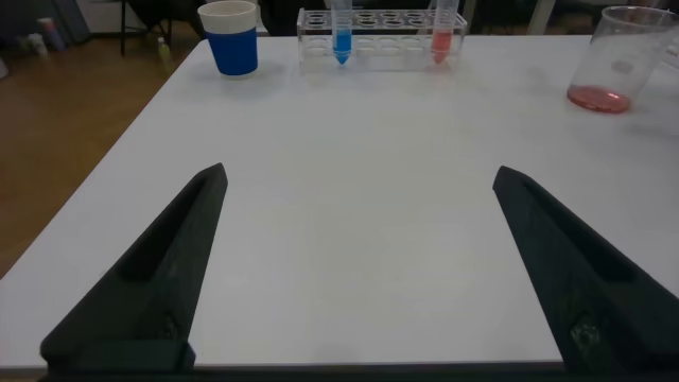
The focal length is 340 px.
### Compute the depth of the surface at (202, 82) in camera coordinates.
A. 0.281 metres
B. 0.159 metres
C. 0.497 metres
C. 0.497 metres

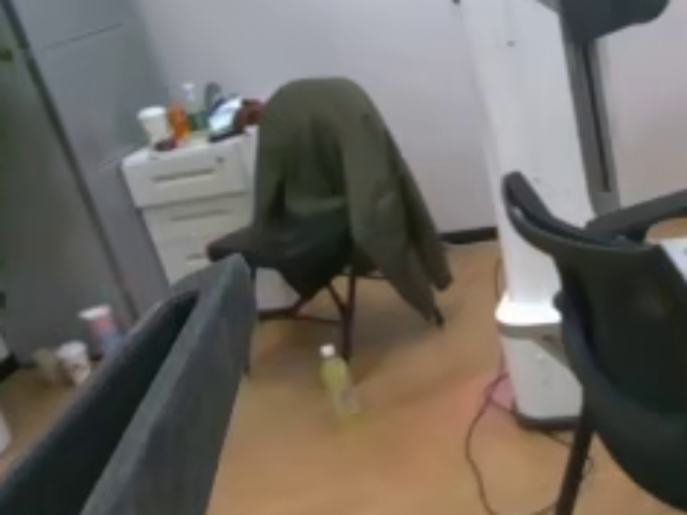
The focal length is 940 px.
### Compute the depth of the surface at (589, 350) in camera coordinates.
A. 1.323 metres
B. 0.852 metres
A. 1.323 metres

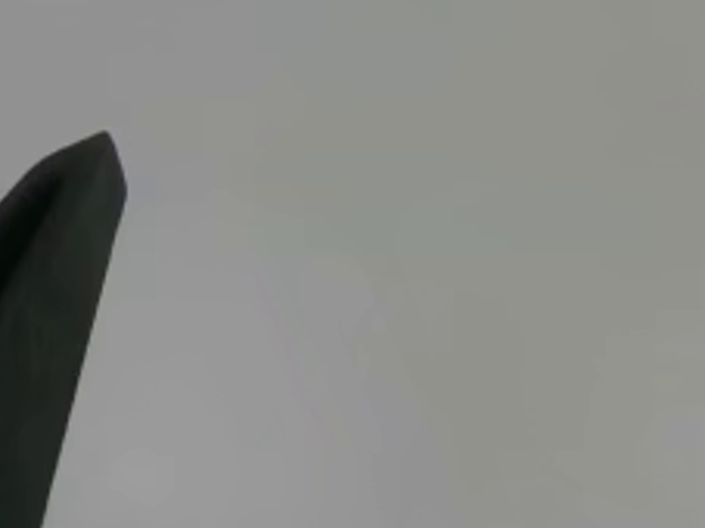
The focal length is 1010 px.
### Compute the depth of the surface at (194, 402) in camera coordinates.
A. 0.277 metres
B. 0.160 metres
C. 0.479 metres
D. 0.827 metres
A. 0.277 metres

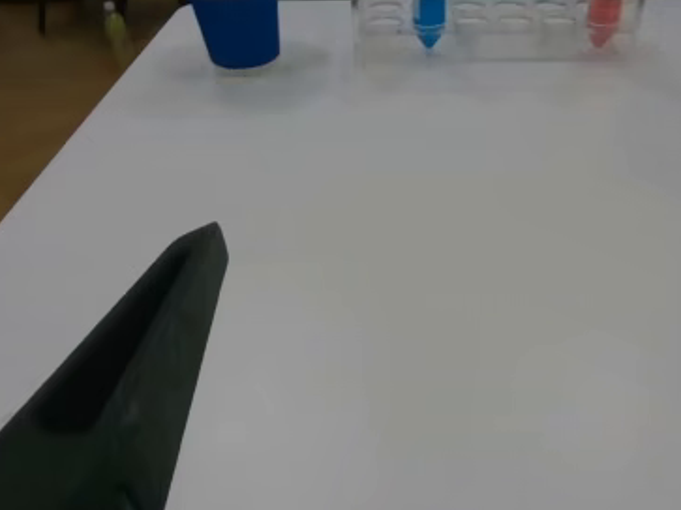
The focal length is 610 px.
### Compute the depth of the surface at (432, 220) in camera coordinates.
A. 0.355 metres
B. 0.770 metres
A. 0.355 metres

